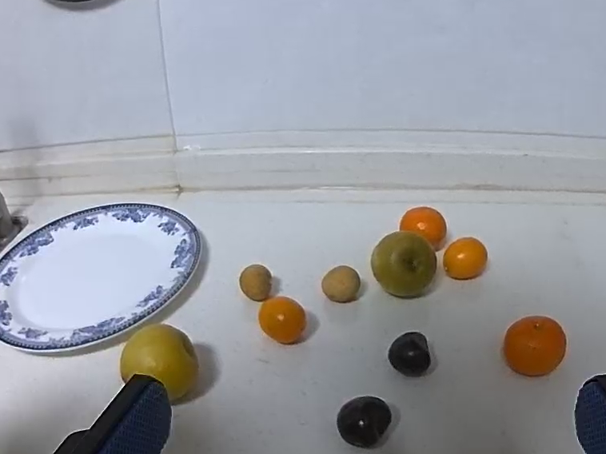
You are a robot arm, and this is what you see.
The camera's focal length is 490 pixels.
Splitting the photo down the middle, which half would be safe to throw away if the blue-patterned plate at <84, 278> is needed, right or left? right
If the image were mistakenly rotated 180 degrees, which side of centre would the big green fruit at <404, 260> land on, right or left? left
If this photo were cut into a left photo and a right photo, which one, left or right, would the blue-patterned plate at <84, 278> mostly be missing from? right
